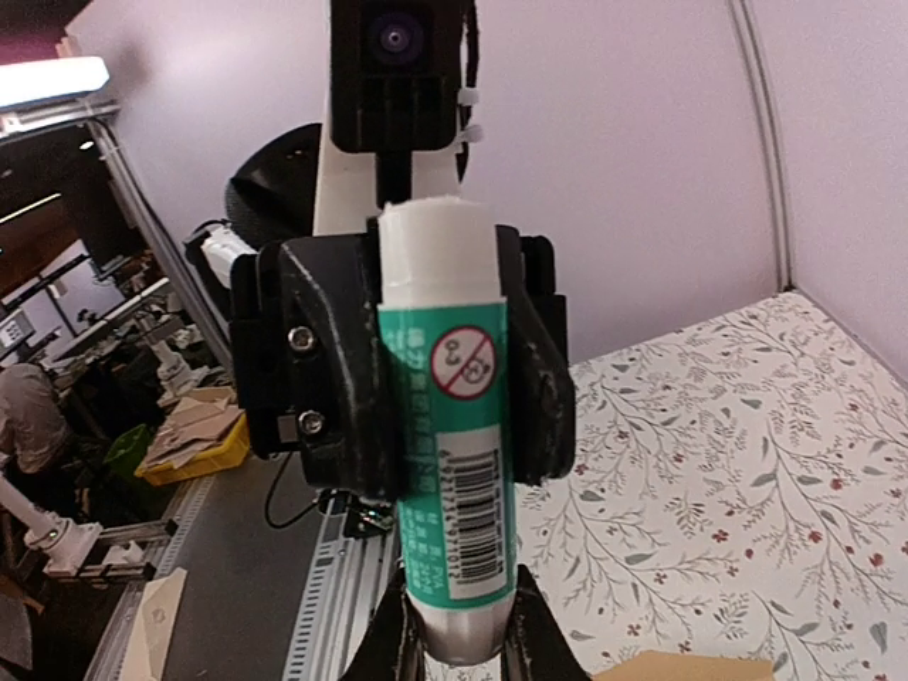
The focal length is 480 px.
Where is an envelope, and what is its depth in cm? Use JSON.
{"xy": [156, 617], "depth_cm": 58.2}
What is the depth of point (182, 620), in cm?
58.1
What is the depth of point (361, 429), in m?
0.061
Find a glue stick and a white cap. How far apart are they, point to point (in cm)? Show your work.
Glue stick: at (443, 311), depth ≈ 6.4 cm
White cap: at (440, 244), depth ≈ 6.4 cm
Difference in the image plane ≈ 0.9 cm
Depth difference = 6.4 − 6.4 = 0.0 cm
Total distance = √(difference in the image plane² + depth difference²) = √(0.9² + 0.0²) = 0.9 cm
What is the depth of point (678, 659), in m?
0.315
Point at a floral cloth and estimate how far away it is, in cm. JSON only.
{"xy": [727, 521], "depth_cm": 44.0}
